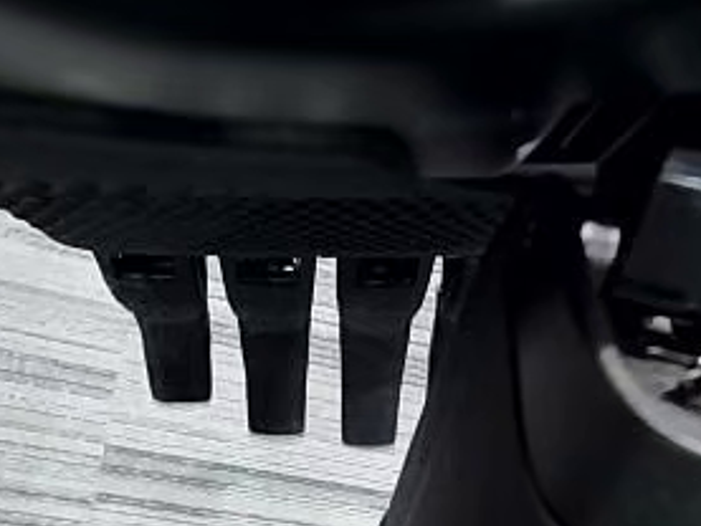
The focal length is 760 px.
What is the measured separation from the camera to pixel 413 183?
0.06 meters

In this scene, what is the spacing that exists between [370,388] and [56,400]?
1.523 feet

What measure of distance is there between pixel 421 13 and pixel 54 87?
0.079ft

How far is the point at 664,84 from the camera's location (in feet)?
0.17

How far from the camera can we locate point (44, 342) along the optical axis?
1.893ft

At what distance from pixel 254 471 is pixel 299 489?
1.56 inches

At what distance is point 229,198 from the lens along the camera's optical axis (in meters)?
0.08

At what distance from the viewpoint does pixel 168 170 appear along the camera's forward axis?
6.1cm

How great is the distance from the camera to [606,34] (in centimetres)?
5.0

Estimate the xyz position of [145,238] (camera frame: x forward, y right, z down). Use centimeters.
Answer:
(9.1, -2.4, -0.3)

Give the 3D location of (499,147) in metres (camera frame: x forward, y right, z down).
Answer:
(0.058, 0.011, -0.008)

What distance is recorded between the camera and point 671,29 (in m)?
0.05

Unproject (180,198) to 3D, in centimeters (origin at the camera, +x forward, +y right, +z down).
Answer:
(7.5, -1.6, -0.6)

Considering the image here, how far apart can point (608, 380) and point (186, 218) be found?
0.05 metres

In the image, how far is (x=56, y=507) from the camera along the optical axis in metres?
0.54

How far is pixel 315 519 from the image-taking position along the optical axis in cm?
59.0

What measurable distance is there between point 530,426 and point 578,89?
2.3 centimetres
